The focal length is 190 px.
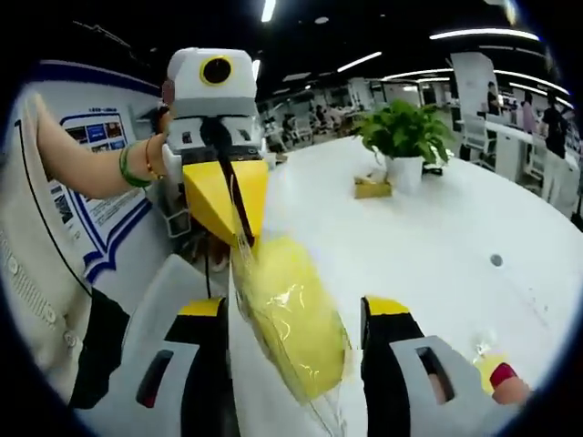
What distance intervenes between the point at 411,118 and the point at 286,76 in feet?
17.88

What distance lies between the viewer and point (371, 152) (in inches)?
44.39

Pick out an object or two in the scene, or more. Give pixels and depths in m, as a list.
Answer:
- glossy plastic-wrapped yellow silicone block (291, 314): 0.070 m
- smooth white table (436, 238): 0.383 m

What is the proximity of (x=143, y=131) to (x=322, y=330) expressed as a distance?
2867 millimetres

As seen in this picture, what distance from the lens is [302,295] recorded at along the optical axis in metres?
0.08

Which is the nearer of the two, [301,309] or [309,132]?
[301,309]

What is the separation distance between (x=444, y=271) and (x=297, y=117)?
587.9cm

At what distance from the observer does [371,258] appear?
408 mm

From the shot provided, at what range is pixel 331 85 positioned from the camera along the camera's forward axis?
4.62 meters

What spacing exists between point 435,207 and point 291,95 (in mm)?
5777

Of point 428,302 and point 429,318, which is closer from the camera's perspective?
point 429,318

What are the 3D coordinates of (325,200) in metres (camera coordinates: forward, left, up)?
(0.704, -0.120, 0.053)

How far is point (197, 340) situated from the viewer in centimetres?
6.1

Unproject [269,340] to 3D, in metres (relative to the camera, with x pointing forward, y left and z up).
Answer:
(0.064, 0.009, -0.049)

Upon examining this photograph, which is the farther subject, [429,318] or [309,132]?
[309,132]

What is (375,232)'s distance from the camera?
0.48 meters

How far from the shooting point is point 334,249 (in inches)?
18.42

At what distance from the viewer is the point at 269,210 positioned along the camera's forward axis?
29.81 inches
